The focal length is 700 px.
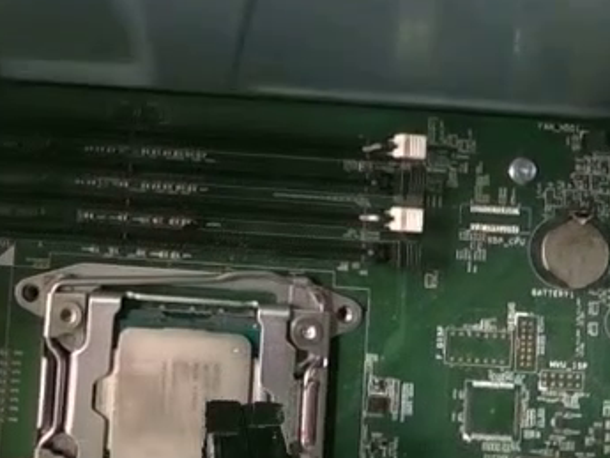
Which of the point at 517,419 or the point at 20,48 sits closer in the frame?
the point at 20,48

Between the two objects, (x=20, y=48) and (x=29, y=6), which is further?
(x=20, y=48)

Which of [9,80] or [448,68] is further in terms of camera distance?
[9,80]

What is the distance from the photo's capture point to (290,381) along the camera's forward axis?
8.17 inches

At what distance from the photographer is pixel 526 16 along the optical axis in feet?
0.439

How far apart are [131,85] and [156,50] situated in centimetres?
4.0

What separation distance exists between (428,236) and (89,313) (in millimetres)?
103

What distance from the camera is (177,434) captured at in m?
0.201

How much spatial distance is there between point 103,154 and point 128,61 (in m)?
0.032

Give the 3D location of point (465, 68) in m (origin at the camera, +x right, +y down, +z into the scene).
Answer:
(0.038, -0.039, 0.173)

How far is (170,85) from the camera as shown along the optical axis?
0.204 meters

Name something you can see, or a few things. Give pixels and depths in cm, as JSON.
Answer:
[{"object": "cpu cover", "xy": [64, 342], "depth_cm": 20.1}]

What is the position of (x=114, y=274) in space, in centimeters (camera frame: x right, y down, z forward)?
(-5.6, 1.4, 20.4)

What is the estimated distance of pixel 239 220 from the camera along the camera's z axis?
0.210 m

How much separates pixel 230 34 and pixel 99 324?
0.313 ft

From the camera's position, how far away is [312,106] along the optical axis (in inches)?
8.38

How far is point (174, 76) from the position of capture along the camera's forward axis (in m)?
0.194

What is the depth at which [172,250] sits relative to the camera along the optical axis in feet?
0.682
